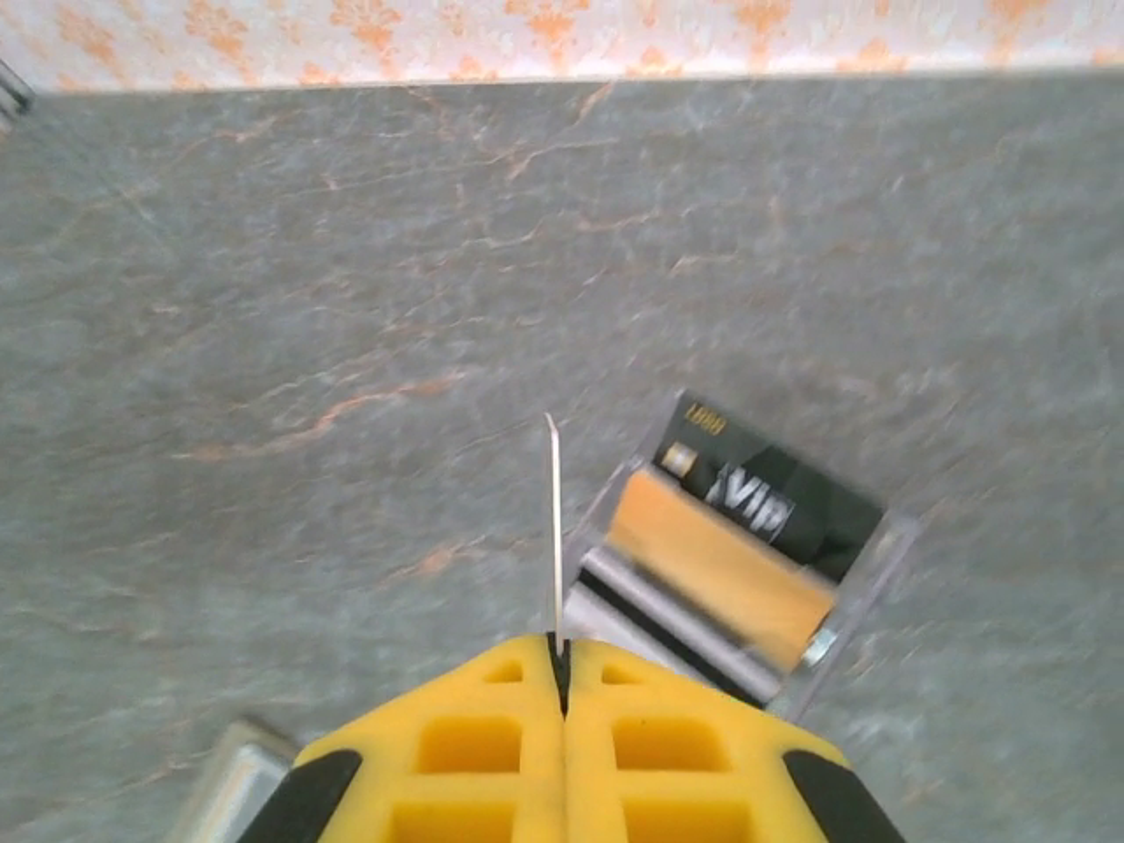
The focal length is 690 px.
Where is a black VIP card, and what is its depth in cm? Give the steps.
Position in the image: (801, 510)
Edges: (666, 430), (862, 547)
Apparent size = sqrt((862 - 666)^2 + (547 - 430)^2) = 228 px
Physical size ≈ 8.4 cm
Distance from the camera = focal length * physical size / apparent size = 690 * 8.4 / 228 = 25.4 cm
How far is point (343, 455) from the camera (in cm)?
37.5
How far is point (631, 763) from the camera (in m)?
0.072
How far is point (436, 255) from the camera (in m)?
0.428
